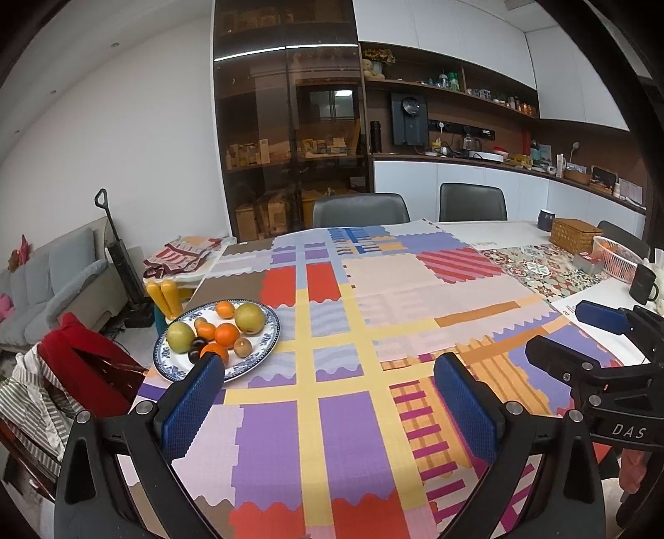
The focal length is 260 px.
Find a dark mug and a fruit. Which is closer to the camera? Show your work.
Dark mug: pixel (545, 221), depth ≈ 79.4 cm
Fruit: pixel (250, 319), depth ≈ 37.0 cm
Comparison: 37.0 < 79.4
Closer: fruit
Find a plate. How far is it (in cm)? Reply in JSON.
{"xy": [174, 365], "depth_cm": 31.2}
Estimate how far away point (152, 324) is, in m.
1.632
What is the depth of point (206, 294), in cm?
52.2
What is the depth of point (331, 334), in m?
0.385
